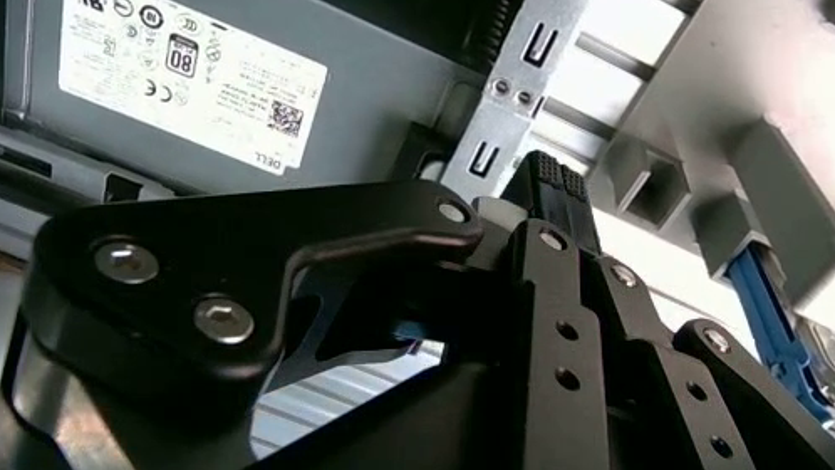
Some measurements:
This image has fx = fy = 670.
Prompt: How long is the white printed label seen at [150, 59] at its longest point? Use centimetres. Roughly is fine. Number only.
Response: 8

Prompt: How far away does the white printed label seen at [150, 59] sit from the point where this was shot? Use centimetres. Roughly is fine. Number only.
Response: 20

